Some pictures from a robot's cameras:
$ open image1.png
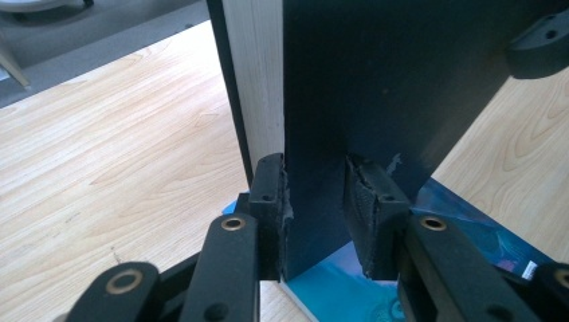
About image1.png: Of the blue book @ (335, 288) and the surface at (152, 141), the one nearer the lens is the blue book @ (335, 288).
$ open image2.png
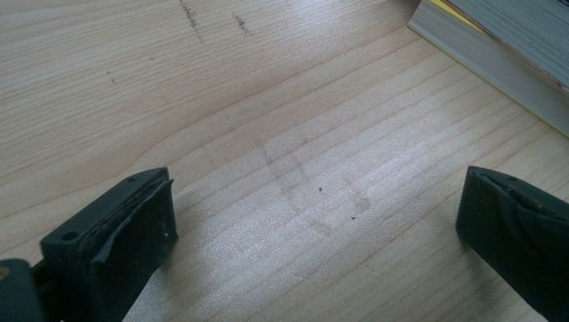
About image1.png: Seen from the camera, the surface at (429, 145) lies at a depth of 178 mm.
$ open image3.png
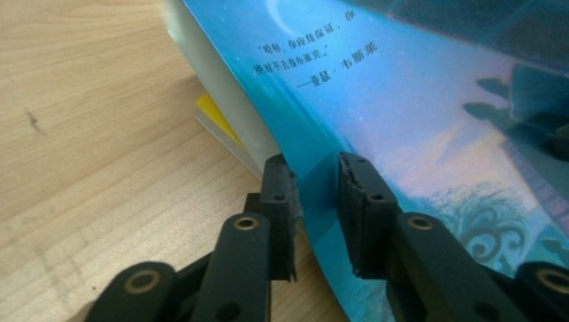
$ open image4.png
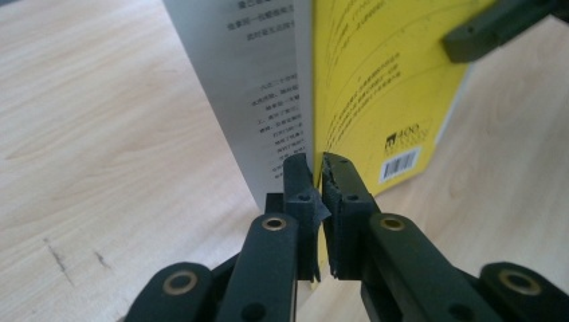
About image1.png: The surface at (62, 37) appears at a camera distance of 1420 mm.
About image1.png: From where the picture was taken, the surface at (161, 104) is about 369 mm away.
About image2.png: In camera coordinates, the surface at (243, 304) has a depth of 87 mm.
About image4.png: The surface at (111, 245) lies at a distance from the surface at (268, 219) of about 188 mm.
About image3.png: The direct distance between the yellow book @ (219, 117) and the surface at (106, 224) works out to 74 mm.
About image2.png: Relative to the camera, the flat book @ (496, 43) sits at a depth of 112 mm.
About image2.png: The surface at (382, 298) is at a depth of 87 mm.
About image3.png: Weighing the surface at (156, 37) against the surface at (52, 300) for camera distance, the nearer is the surface at (52, 300).
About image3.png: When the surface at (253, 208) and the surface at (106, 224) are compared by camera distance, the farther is the surface at (106, 224).
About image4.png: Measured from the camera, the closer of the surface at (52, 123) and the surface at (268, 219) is the surface at (268, 219).
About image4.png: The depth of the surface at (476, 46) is 143 mm.
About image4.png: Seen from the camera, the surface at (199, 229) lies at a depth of 223 mm.
